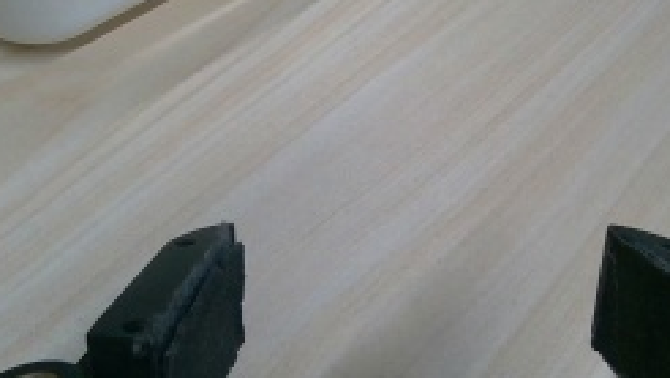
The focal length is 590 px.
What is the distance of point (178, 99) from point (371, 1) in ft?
0.257

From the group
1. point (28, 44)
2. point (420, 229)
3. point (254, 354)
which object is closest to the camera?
point (254, 354)

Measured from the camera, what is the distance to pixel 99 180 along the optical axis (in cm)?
16.6

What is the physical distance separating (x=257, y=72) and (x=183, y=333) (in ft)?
0.430

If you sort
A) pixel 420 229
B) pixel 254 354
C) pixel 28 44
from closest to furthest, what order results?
1. pixel 254 354
2. pixel 420 229
3. pixel 28 44

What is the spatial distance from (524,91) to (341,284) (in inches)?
3.76

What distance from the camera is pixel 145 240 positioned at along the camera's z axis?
0.520ft

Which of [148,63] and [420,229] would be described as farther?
[148,63]

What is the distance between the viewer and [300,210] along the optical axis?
0.550 ft

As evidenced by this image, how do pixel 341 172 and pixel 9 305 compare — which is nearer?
pixel 9 305

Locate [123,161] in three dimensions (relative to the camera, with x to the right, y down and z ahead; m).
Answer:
(-0.059, -0.007, 0.170)

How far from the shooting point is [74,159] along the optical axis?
0.555 feet

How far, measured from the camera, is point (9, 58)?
18.5cm

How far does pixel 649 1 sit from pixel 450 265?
14.9cm

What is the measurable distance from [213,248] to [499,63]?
0.148 metres

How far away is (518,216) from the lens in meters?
0.174

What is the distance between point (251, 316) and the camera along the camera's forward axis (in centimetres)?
15.0

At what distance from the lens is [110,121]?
0.581 ft

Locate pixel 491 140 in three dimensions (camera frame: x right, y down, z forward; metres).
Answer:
(0.050, -0.015, 0.187)

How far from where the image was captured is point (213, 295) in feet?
0.277

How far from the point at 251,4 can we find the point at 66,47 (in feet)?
0.198

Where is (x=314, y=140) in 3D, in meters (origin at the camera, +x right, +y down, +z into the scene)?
(-0.006, -0.014, 0.181)

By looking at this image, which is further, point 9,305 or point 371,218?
point 371,218
